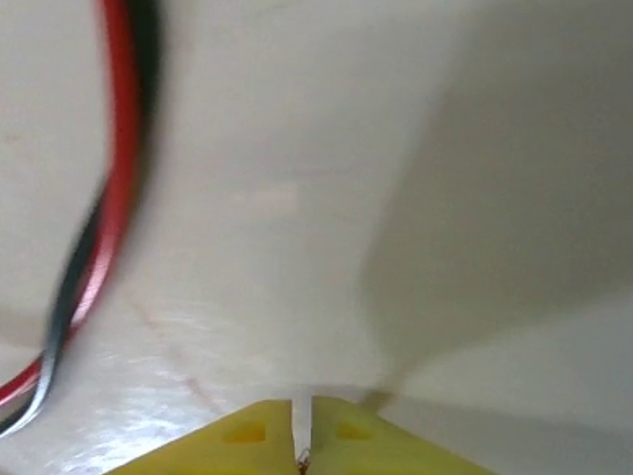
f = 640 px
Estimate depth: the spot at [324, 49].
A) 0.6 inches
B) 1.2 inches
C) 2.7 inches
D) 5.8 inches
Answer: C)
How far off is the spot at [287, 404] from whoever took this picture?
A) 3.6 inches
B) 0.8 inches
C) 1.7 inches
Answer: A)
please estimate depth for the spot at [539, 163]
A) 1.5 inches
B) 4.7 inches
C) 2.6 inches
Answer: C)
